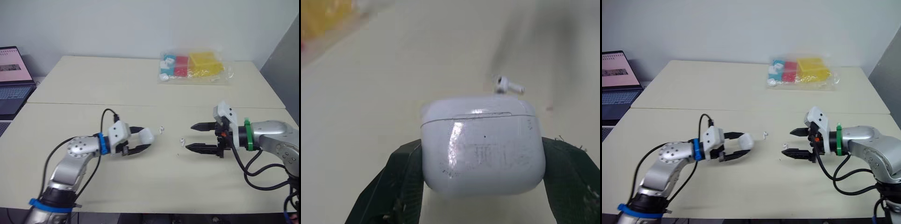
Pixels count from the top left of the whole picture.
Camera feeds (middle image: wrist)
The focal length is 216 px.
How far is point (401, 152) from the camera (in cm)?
8.2
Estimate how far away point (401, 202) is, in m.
0.064
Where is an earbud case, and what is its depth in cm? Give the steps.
Location: (483, 144)
Edges: (422, 148), (542, 143)
Size in pixels = sqrt((542 - 422)^2 + (148 - 143)^2) = 120 px
Actual size: about 5.0 cm
Distance = focal length * actual size / size in pixels = 216 * 5.0 / 120 = 9.0 cm
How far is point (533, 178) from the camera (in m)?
0.083
